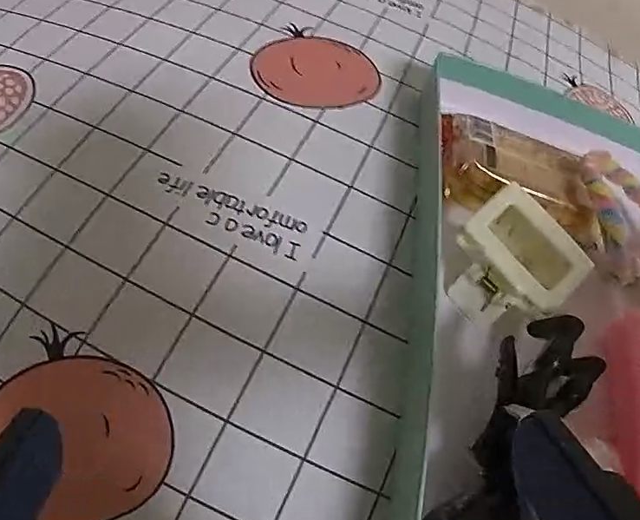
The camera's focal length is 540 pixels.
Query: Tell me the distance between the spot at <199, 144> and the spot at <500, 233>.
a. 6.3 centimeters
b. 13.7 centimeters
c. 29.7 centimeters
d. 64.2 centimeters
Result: b
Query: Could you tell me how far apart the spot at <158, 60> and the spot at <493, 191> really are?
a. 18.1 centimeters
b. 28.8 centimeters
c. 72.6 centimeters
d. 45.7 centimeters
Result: a
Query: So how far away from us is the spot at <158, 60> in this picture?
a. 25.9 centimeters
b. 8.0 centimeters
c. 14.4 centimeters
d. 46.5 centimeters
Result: a
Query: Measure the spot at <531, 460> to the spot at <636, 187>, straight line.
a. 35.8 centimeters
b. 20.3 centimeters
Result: b
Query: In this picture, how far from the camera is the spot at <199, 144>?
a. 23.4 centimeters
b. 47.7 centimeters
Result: a
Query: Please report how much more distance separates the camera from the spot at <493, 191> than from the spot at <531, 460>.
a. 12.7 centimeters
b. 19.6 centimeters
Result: a
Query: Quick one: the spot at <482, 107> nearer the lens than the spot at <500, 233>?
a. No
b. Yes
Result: a
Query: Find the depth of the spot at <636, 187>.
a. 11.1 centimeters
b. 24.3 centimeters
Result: b
